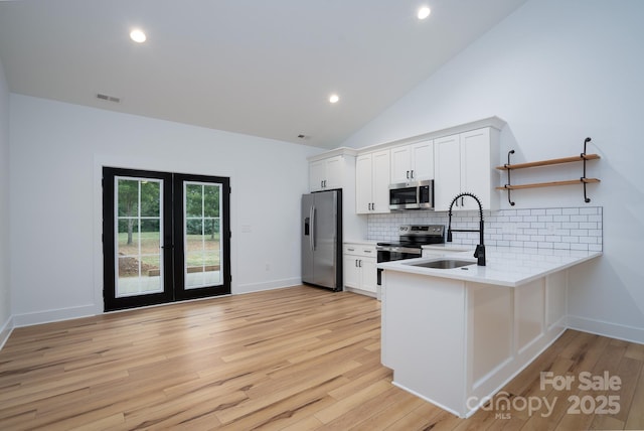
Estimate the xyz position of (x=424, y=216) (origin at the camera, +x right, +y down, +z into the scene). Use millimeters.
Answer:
(1572, 8, 4871)

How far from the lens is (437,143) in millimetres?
4332

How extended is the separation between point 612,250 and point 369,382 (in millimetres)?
2896

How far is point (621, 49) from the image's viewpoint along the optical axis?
10.4 feet

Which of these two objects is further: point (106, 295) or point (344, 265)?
point (344, 265)

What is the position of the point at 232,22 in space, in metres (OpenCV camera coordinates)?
(-0.91, -1.97, 3.23)

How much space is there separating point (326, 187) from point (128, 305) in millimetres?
3482

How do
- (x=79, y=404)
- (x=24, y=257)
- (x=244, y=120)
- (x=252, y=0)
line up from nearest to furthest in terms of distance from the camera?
(x=79, y=404) < (x=252, y=0) < (x=24, y=257) < (x=244, y=120)

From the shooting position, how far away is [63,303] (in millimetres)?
3854

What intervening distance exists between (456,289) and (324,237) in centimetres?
357

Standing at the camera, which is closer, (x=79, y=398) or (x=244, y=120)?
(x=79, y=398)

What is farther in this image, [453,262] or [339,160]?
[339,160]

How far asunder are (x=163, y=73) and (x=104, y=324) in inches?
118

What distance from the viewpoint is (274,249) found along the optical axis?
5.59 metres

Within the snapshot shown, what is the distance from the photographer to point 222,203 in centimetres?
507

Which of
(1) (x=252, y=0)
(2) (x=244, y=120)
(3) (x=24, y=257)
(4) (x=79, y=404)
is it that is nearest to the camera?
(4) (x=79, y=404)

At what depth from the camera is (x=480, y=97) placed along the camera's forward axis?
13.8 ft

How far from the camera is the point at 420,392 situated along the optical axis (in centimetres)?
215

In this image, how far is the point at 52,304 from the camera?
149 inches

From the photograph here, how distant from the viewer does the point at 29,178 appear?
3.68 metres

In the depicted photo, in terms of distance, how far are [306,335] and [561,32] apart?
4.34m

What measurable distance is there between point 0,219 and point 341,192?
4.17m

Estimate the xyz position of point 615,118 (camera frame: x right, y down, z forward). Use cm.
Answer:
(295, -98, 319)
